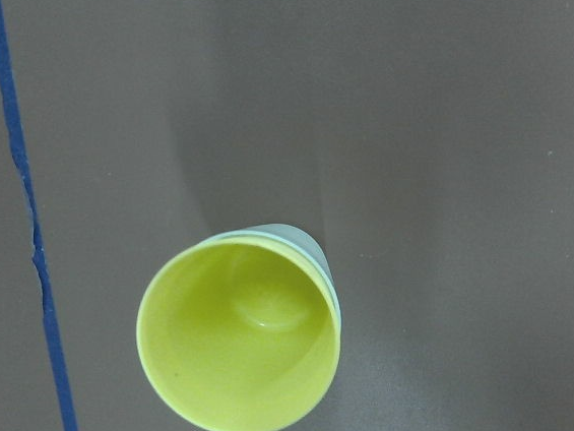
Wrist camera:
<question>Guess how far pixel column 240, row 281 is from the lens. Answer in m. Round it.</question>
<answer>Roughly 0.27 m</answer>
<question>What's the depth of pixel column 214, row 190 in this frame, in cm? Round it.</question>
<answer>Roughly 28 cm</answer>
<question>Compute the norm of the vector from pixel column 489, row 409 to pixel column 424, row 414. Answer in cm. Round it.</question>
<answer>Roughly 4 cm</answer>
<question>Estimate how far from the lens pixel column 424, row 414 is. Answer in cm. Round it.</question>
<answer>Roughly 29 cm</answer>
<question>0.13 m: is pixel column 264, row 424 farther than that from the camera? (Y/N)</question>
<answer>Y</answer>
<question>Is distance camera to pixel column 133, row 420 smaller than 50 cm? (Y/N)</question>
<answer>Y</answer>
